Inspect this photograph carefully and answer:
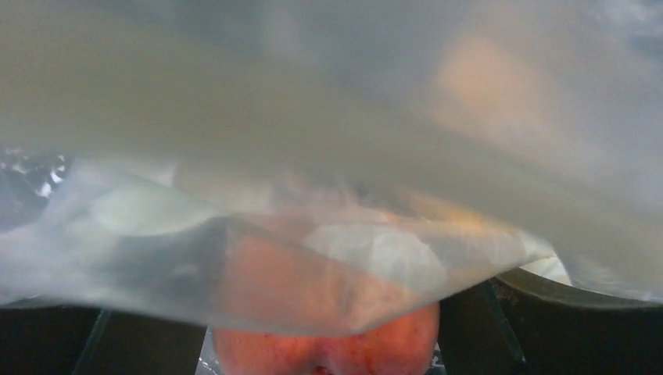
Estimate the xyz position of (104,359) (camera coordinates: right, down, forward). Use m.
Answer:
(-0.045, 0.034, 0.067)

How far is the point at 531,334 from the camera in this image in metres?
0.067

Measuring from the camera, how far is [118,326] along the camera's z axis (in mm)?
73

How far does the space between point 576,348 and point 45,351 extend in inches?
3.53

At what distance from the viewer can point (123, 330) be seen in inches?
2.92

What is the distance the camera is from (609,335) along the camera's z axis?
0.051m

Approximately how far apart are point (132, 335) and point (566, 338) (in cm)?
8.9

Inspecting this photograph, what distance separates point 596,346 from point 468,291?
4.0cm

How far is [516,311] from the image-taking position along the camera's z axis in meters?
0.072

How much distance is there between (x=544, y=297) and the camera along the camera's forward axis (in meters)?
0.068

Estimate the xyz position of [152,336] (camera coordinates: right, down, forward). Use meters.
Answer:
(-0.045, 0.037, 0.086)

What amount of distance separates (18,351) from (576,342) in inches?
3.56

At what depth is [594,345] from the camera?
0.054 metres

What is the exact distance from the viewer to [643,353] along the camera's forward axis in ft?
0.156

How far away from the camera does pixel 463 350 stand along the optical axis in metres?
0.097

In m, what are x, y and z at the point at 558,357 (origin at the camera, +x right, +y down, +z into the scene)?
(0.042, 0.030, 0.060)
